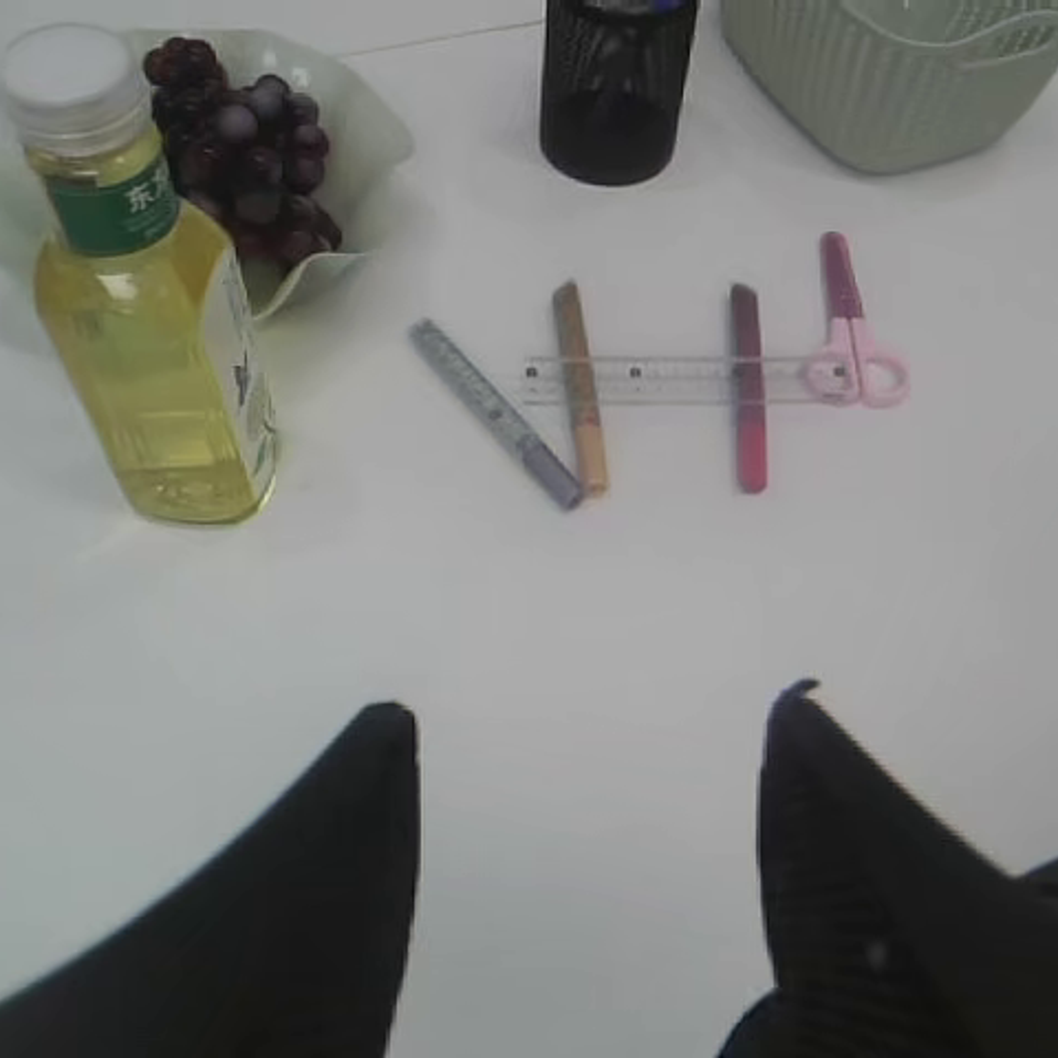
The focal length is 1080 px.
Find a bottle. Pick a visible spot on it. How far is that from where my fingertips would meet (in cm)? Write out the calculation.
Where the fingertips would meet: at (592, 777), depth: about 12.0 cm
Bottle: at (137, 285), depth: about 36.6 cm
Ahead = object depth - fingertip depth = 36.6 - 12.0 = 24.6 cm
Right of the fingertips: about -14.8 cm
Down from the fingertips: about -10.1 cm
Straight-line distance = sqrt(ahead^2 + right^2 + down^2) = sqrt(24.6^2 + (-14.8)^2 + (-10.1)^2) = 30.4 cm
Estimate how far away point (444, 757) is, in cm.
42.0
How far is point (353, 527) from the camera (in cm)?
47.7
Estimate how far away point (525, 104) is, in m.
0.66
